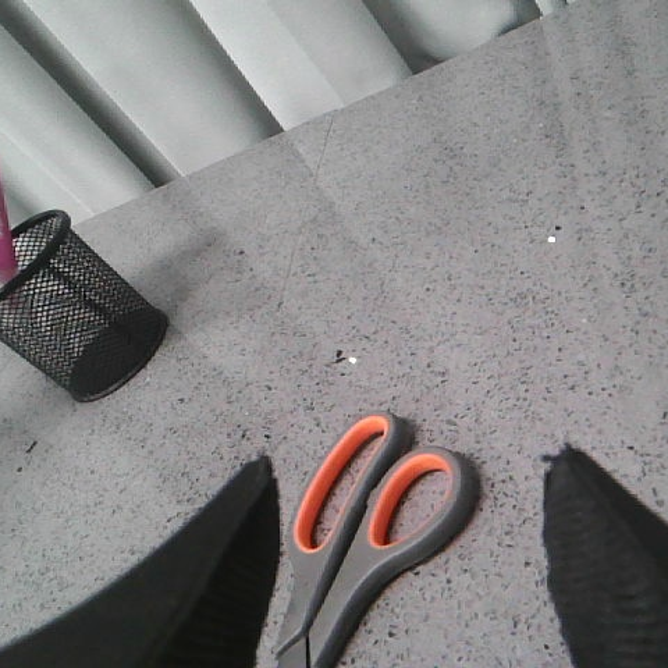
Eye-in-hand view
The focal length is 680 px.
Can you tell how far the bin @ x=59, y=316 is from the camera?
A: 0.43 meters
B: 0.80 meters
A

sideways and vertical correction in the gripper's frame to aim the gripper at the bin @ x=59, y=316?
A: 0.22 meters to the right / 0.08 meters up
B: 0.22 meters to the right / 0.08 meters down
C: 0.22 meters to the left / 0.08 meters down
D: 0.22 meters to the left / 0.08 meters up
C

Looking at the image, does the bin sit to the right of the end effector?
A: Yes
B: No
B

